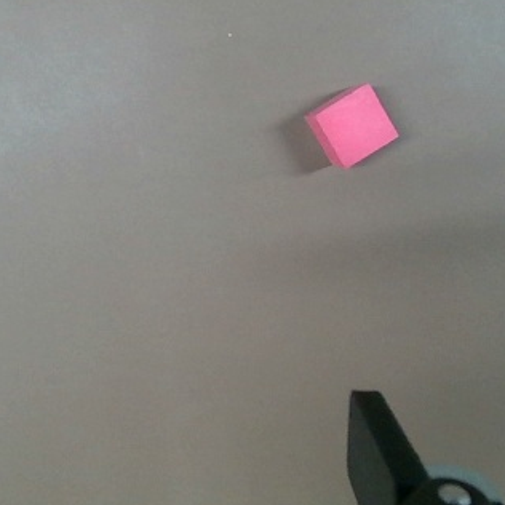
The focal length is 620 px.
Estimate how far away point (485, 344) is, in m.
0.667
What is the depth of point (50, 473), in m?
0.684
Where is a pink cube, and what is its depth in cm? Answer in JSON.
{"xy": [352, 127], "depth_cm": 58.2}
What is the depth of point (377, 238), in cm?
65.4
